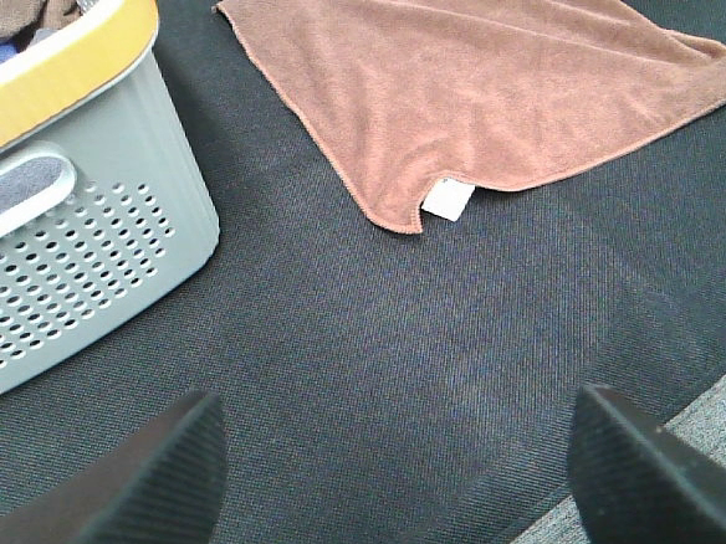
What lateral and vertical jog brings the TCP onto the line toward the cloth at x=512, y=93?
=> right: 97 millimetres, up: 31 millimetres
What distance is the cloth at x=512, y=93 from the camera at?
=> ~482 millimetres
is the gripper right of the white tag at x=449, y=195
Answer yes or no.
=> no
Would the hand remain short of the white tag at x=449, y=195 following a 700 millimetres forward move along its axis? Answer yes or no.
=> no
